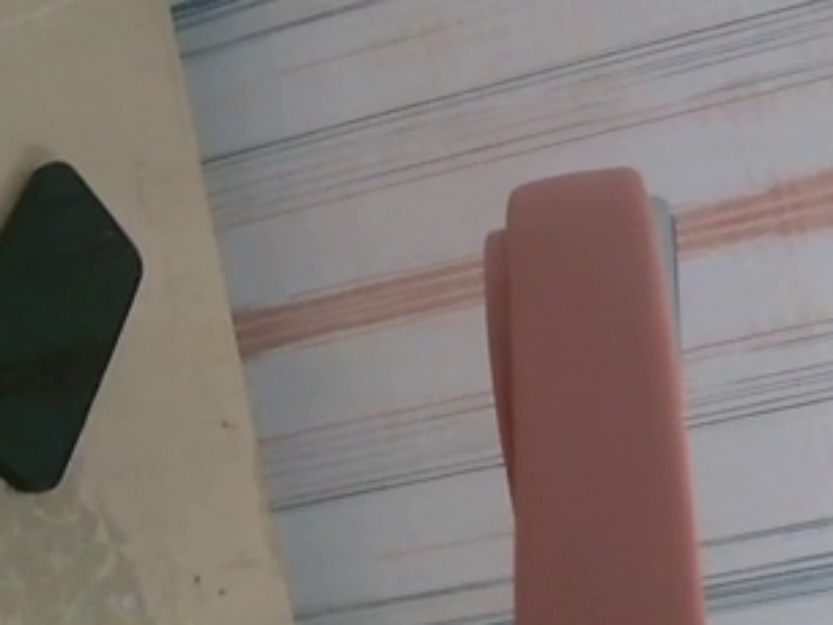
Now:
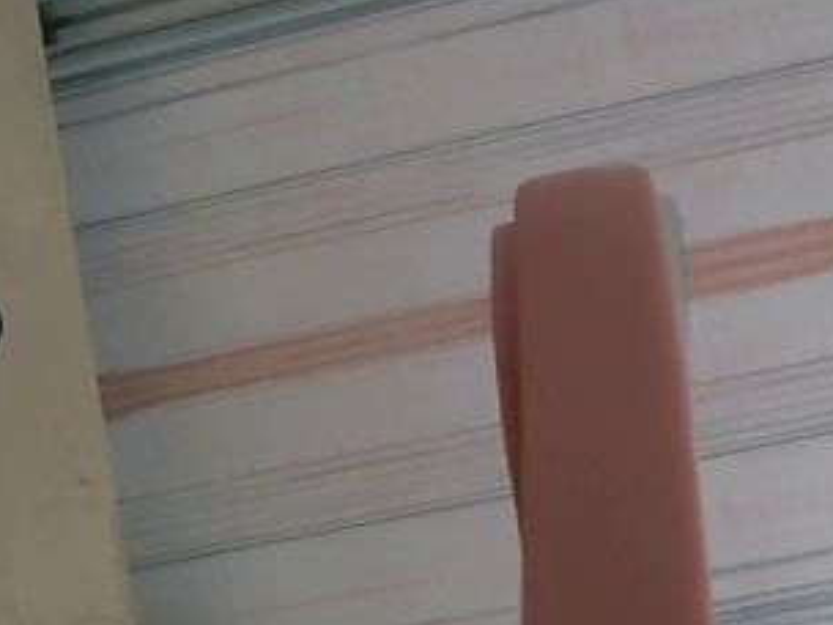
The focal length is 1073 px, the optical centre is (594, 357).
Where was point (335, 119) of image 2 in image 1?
[464, 39]
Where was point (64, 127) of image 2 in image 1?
[186, 56]
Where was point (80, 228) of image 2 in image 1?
[207, 162]
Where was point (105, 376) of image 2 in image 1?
[238, 315]
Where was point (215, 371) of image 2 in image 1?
[347, 308]
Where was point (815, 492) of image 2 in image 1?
out of view
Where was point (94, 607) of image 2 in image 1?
[242, 552]
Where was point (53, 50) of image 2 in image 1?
out of view
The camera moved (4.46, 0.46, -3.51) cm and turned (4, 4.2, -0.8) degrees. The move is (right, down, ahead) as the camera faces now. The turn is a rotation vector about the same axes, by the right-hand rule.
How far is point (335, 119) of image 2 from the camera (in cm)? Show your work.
In image 1: (464, 39)
Lens distortion: small
Without the rotation = (464, 39) rotated by (-4, -4.2, 0.8) degrees = (390, 114)
Shift in x = 390 − 335 = 55 px
Pixels from centre = 390 − 594 = -204 px
Depth = (focal length × move right − pixels from centre × move ahead) ÷ shift = (1073 × 4.46 − (-204) × (-3.51)) ÷ 55 = (4785.58 − 716.04) ÷ 55 = 4069.54 ÷ 55 = 74.0 cm
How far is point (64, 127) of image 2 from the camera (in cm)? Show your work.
In image 1: (186, 56)
Lens distortion: small
Without the rotation = (186, 56) rotated by (-4, -4.2, 0.8) degrees = (105, 121)
Shift in x = 105 − 64 = 41 px
Pixels from centre = 105 − 594 = -489 px
Depth = (focal length × move right − pixels from centre × move ahead) ÷ shift = (1073 × 4.46 − (-489) × (-3.51)) ÷ 41 = (4785.58 − 1716.39) ÷ 41 = 3069.19 ÷ 41 = 74.9 cm
